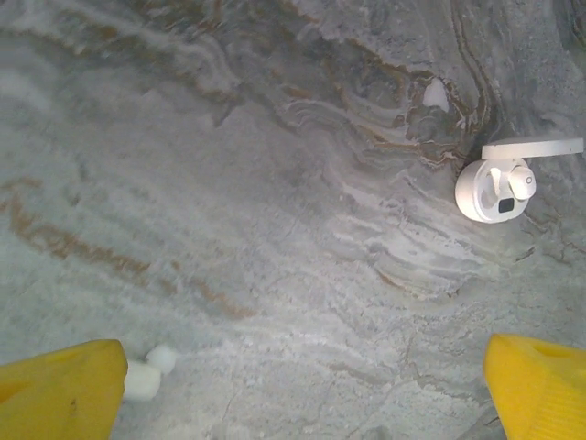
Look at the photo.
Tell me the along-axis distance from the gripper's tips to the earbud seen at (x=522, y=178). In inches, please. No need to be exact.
Roughly 6 inches
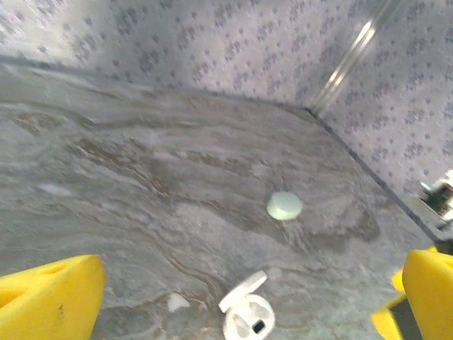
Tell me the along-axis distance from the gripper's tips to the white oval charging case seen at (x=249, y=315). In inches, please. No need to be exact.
Roughly 5 inches
